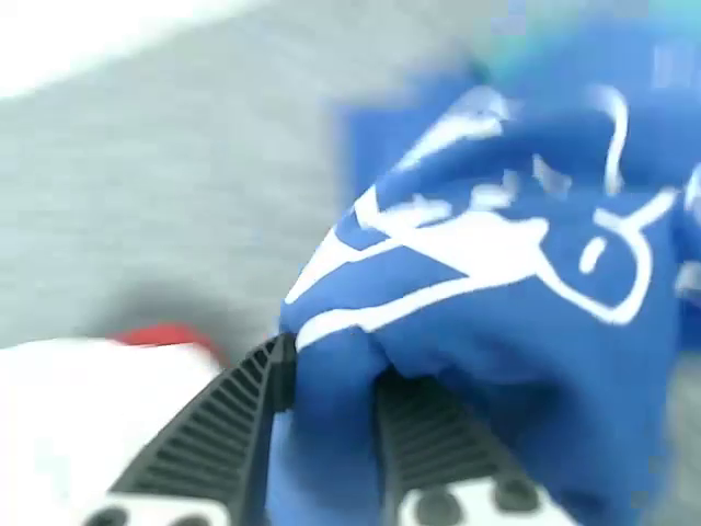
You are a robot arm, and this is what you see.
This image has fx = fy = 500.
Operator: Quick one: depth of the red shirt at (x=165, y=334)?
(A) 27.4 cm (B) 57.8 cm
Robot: (A) 27.4 cm
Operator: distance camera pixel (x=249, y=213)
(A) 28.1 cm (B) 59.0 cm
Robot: (A) 28.1 cm
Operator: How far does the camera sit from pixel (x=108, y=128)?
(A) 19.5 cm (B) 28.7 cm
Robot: (B) 28.7 cm
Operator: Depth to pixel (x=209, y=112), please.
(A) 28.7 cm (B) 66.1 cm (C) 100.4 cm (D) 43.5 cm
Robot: (A) 28.7 cm
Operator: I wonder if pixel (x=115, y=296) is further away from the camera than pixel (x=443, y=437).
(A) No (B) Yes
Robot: (B) Yes
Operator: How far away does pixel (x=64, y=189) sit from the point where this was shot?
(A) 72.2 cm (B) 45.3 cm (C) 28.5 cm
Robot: (C) 28.5 cm
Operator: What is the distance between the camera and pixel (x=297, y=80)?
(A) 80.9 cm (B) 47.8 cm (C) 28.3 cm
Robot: (C) 28.3 cm
